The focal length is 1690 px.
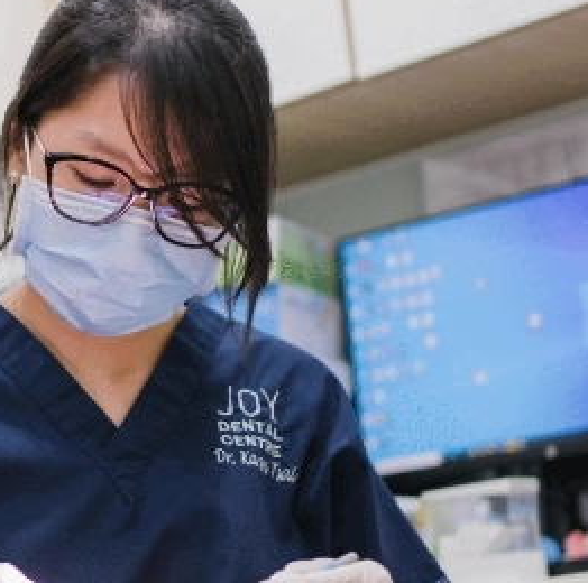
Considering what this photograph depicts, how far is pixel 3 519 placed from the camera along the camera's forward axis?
3.26ft

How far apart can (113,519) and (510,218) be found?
1.10ft

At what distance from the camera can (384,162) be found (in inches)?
45.3

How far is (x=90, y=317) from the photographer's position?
1.06 meters

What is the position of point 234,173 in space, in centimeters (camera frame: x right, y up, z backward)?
(-4, 7, -104)

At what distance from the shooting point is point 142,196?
3.33ft

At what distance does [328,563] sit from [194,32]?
0.34 m

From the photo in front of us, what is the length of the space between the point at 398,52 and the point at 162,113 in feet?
0.75

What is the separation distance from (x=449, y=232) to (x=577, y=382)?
0.43ft

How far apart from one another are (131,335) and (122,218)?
3.2 inches

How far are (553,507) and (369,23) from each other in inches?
13.7

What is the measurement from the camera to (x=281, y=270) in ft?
3.58

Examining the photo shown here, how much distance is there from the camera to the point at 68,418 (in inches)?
40.6

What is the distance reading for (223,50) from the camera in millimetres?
1046

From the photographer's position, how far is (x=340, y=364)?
43.2 inches

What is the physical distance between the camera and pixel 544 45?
3.80ft

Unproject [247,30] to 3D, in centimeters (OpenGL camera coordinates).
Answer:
(-3, 17, -107)

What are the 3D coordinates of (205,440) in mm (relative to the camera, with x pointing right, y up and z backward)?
(-55, -93, -1045)
